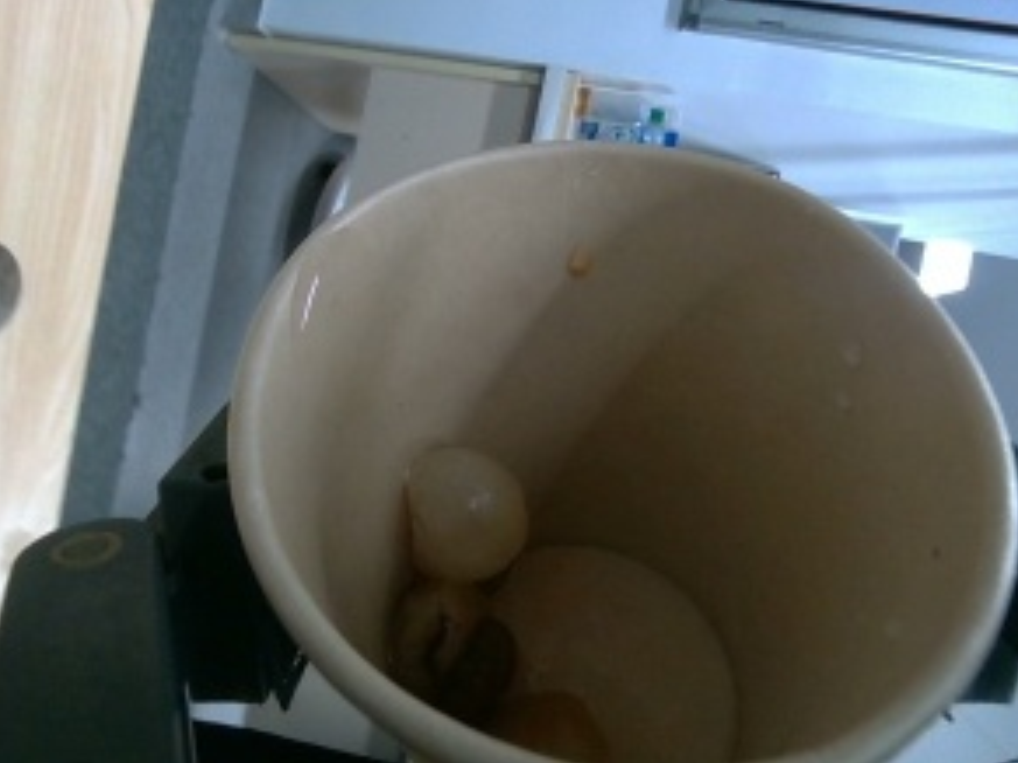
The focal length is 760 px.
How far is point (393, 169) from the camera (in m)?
1.514
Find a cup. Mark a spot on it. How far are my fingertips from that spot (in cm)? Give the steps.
Where the fingertips would meet: pixel (568, 390), depth: about 11.2 cm
Cup: pixel (589, 309), depth: about 11.4 cm
Forward = object depth - fingertip depth = 11.4 - 11.2 = 0.2 cm
Right of the fingertips: about 0.3 cm
Down from the fingertips: about -1.2 cm
Straight-line distance = sqrt(forward^2 + right^2 + down^2) = sqrt(0.2^2 + 0.3^2 + (-1.2)^2) = 1.3 cm
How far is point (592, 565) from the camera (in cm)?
14.2
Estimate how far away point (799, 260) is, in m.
0.092
